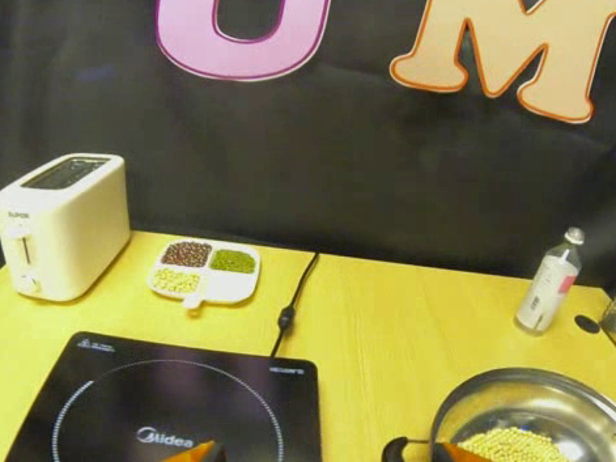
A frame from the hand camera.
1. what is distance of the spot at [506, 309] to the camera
The spot at [506, 309] sits about 631 mm away.
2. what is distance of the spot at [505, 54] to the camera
The spot at [505, 54] sits about 502 mm away.
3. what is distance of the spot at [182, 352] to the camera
The spot at [182, 352] sits about 395 mm away.
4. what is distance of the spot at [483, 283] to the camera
The spot at [483, 283] sits about 701 mm away.
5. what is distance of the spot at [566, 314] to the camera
The spot at [566, 314] sits about 635 mm away.
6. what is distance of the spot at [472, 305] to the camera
The spot at [472, 305] sits about 635 mm away.
